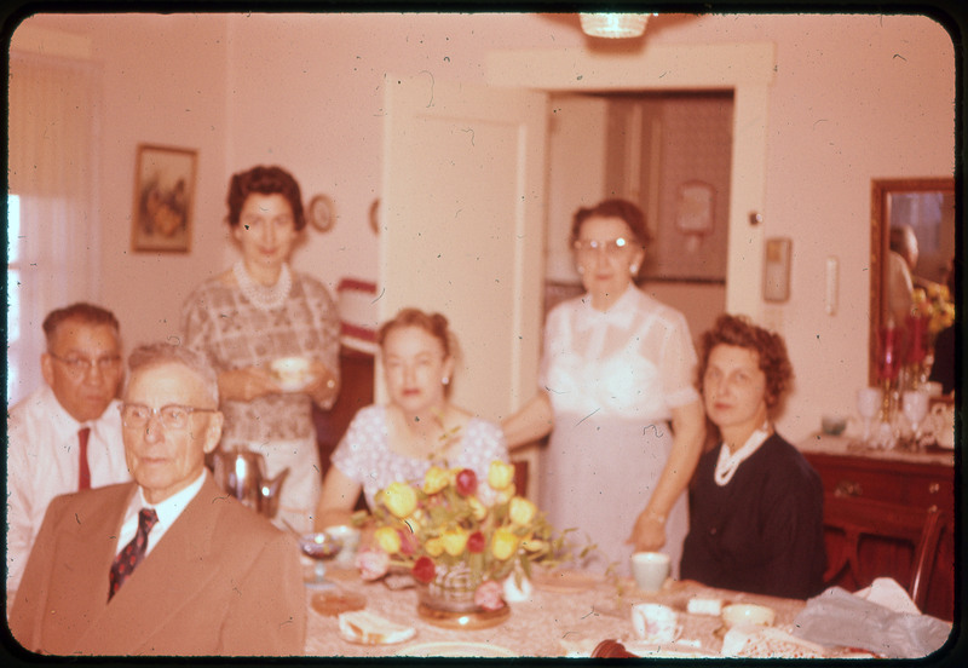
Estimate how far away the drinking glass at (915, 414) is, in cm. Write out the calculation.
Edges: (915, 389), (915, 446)
Real size: about 19.6 cm
Size in the image = 446 - 389 = 57 px
Focal length: about 1000 px
Distance = focal length * real size / size in the image = 1000 * 19.6 / 57 = 343.9 cm
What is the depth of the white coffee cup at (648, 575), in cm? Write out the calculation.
Edges: (650, 552), (650, 593)
Real size: about 8.6 cm
Size in the image = 593 - 552 = 41 px
Distance = focal length * real size / size in the image = 1000 * 8.6 / 41 = 209.8 cm
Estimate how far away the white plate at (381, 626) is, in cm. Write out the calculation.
Edges: (338, 627), (414, 627)
Real size: about 13.6 cm
Size in the image = 414 - 338 = 76 px
Distance = focal length * real size / size in the image = 1000 * 13.6 / 76 = 178.9 cm
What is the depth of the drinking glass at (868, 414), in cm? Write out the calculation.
Edges: (867, 387), (867, 443)
Real size: about 19.4 cm
Size in the image = 443 - 387 = 56 px
Distance = focal length * real size / size in the image = 1000 * 19.4 / 56 = 346.4 cm
